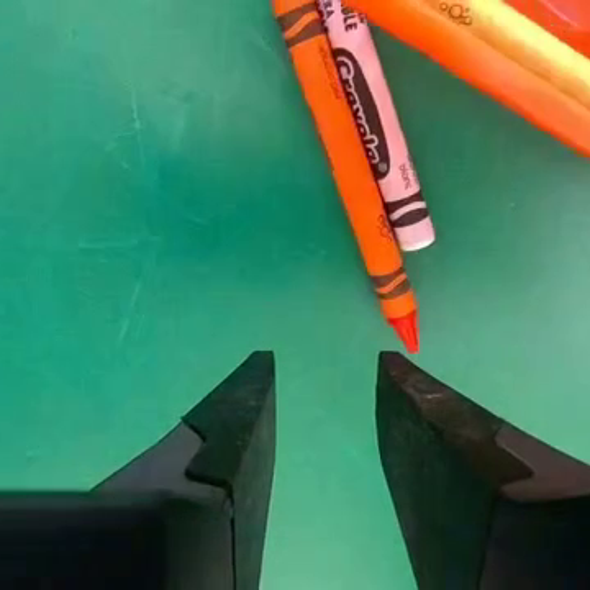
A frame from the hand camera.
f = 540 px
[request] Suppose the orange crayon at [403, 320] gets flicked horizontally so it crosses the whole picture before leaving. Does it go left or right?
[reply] Left.
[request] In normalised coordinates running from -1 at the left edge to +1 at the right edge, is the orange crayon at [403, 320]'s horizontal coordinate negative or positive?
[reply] Positive.
